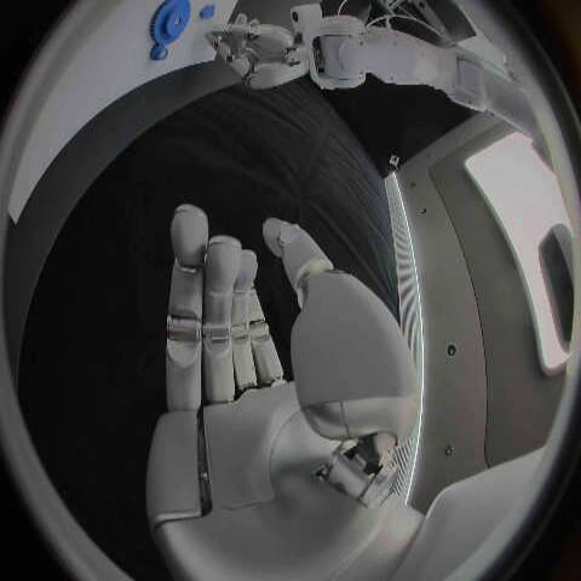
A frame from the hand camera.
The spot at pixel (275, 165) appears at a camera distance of 87cm.
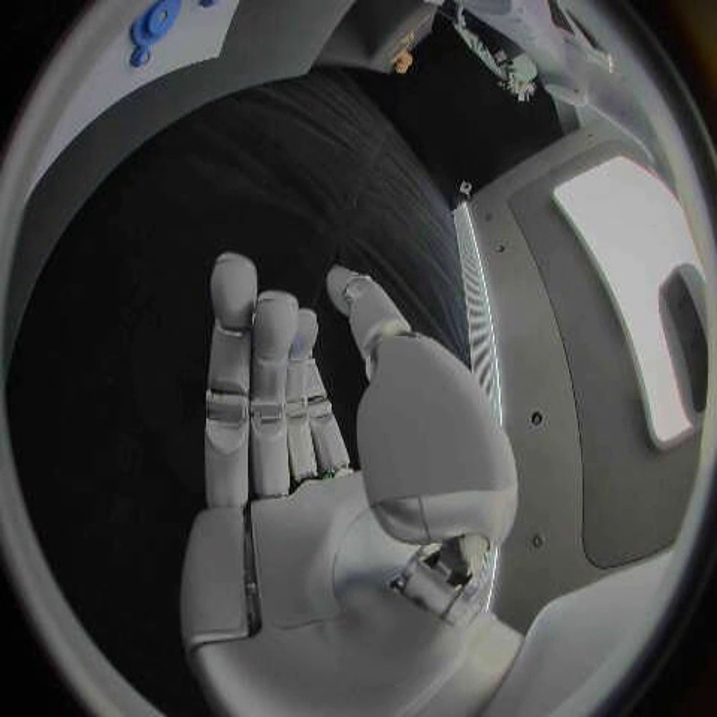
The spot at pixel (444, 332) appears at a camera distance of 137cm.
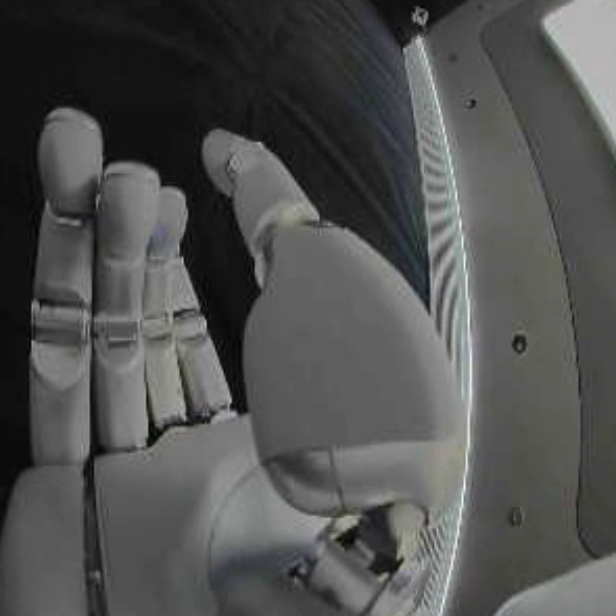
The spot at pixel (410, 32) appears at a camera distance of 239cm.
